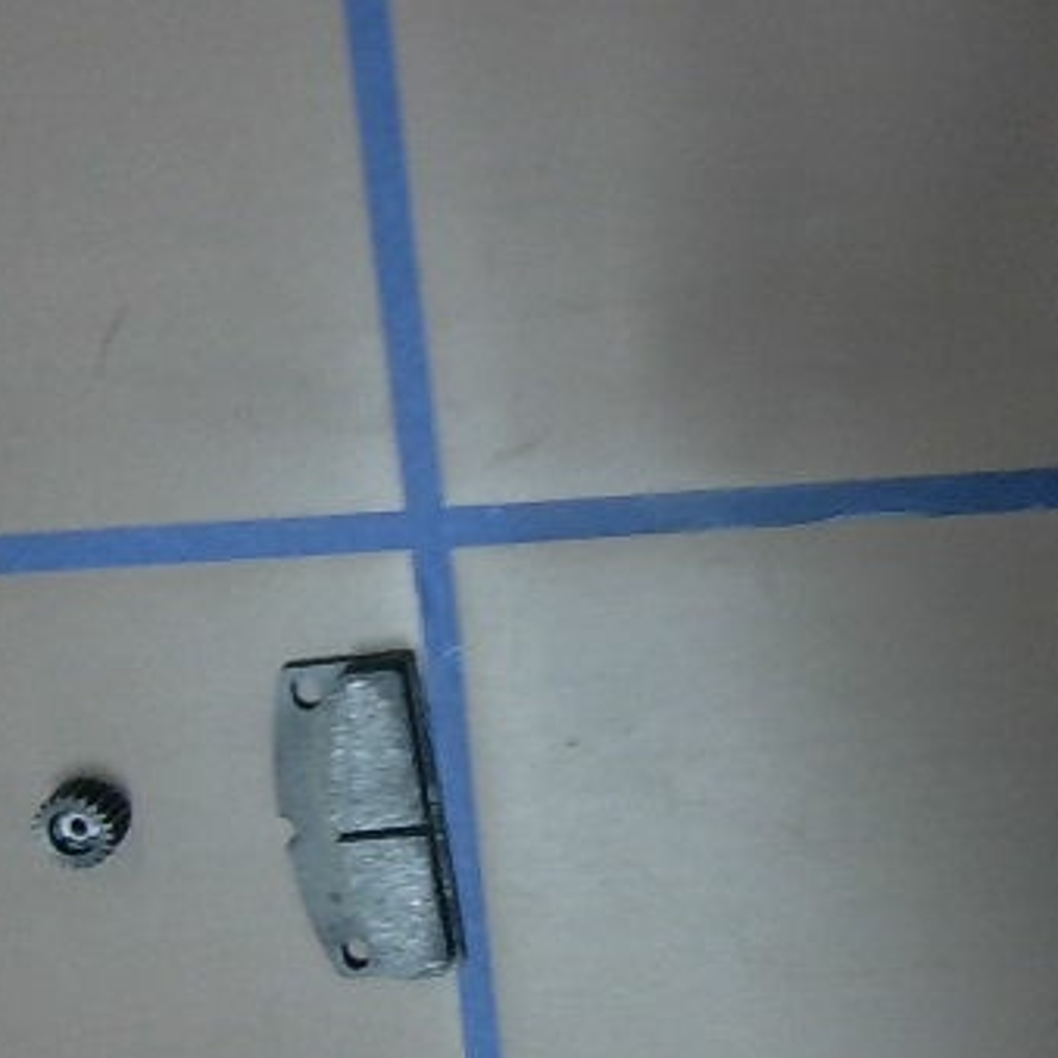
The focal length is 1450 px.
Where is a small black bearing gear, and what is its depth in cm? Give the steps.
Pixel: (82, 819)
Edges: (51, 853), (117, 787)
Size in the image = √((117 − 51)² + (853 − 787)²) = 93 px
True size ≈ 2.6 cm
Distance = focal length × true size ÷ size in the image = 1450 × 2.6 ÷ 93 = 40.5 cm
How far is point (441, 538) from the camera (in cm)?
39.0
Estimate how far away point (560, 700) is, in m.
0.402
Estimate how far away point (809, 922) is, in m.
0.419
